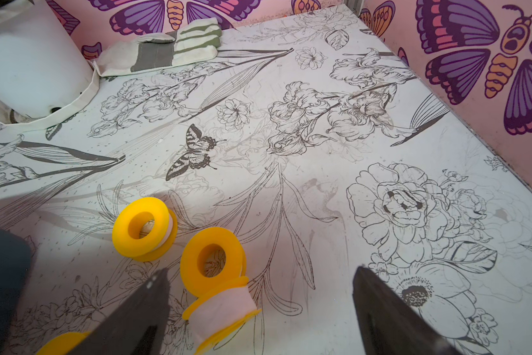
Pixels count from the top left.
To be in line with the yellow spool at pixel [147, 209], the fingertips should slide 4.9 in left.
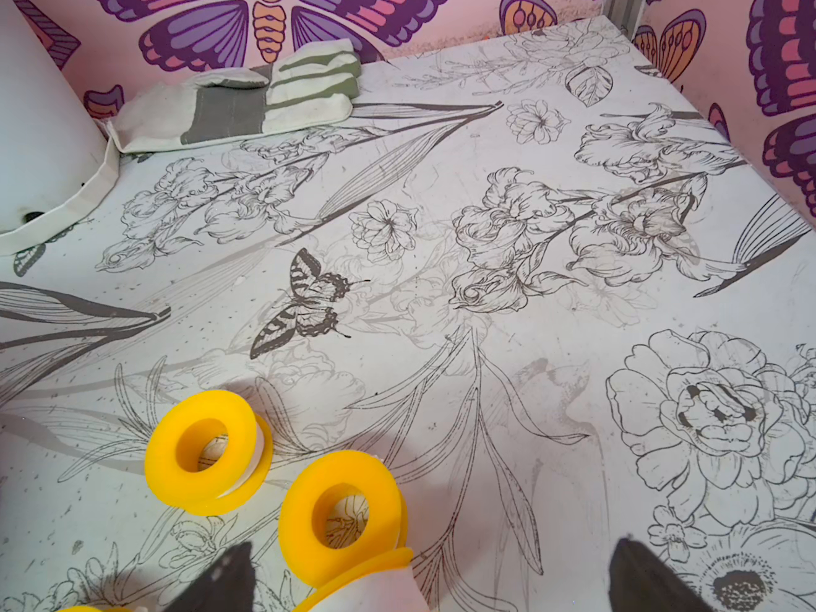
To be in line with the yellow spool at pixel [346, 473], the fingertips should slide 1.8 in left.
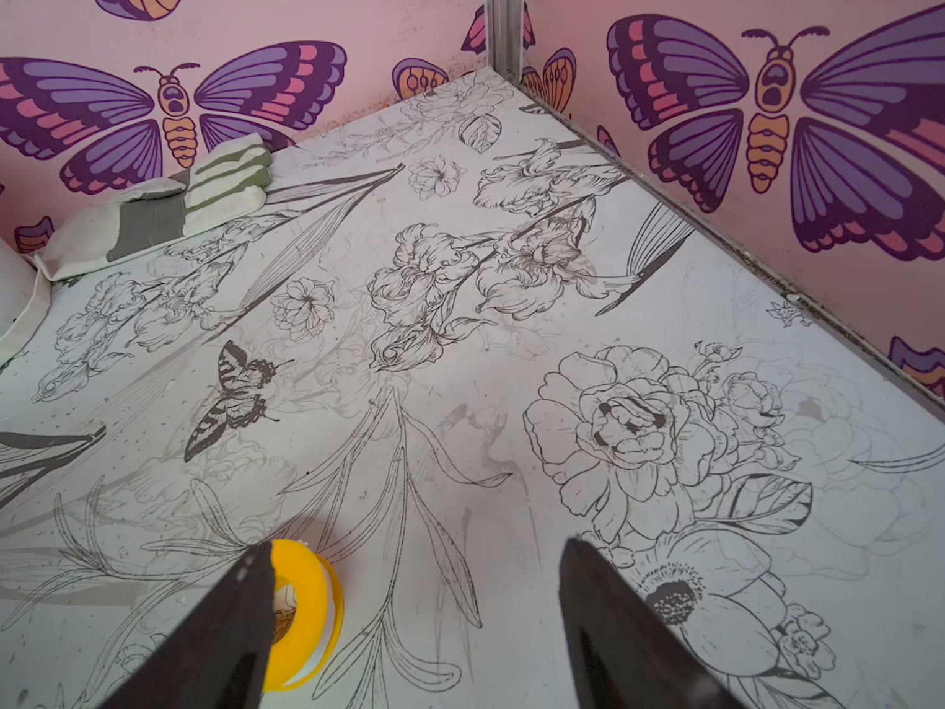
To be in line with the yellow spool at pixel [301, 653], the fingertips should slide 2.1 in left.
